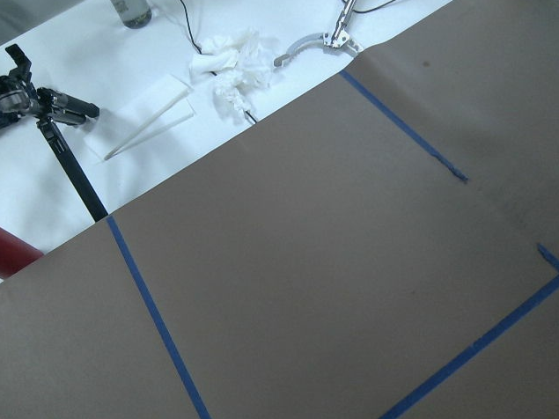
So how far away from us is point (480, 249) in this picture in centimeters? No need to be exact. 47 cm
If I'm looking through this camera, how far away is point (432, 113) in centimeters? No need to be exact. 56 cm
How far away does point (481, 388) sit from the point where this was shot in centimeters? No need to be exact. 40 cm
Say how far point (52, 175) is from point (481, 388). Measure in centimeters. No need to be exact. 75 cm
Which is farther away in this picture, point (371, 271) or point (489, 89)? point (489, 89)
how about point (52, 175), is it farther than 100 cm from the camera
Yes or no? no
